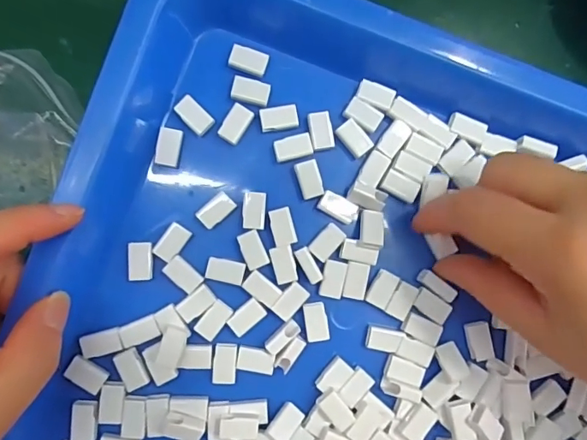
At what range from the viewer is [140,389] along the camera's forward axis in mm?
223

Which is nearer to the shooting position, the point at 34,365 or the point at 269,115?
the point at 34,365

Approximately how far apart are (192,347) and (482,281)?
0.441 feet

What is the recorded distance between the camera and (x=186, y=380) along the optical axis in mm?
227

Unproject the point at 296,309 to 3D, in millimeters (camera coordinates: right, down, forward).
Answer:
(1, 42, 229)

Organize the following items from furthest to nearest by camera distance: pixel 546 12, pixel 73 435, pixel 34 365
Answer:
pixel 546 12
pixel 73 435
pixel 34 365

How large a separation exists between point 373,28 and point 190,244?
12.8 centimetres

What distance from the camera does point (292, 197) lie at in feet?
0.76

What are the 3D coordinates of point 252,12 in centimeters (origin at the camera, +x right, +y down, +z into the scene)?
(-2.0, -10.2, 23.7)

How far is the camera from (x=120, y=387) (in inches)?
8.71

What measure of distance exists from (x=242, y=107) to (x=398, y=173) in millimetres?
80

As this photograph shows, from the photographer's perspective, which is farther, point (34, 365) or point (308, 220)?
point (308, 220)

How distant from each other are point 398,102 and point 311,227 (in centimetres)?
7.3

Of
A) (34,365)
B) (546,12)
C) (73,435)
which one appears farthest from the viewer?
(546,12)

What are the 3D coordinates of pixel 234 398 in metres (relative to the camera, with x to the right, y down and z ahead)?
(-0.028, 0.084, 0.228)

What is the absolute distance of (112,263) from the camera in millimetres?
228

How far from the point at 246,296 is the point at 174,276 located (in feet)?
0.12

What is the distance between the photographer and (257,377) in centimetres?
22.9

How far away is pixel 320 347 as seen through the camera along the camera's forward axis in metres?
0.23

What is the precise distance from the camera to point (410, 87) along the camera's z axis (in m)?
0.23

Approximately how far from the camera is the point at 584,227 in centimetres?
16.1

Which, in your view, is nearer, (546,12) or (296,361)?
(296,361)

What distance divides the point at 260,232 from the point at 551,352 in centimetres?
13.0
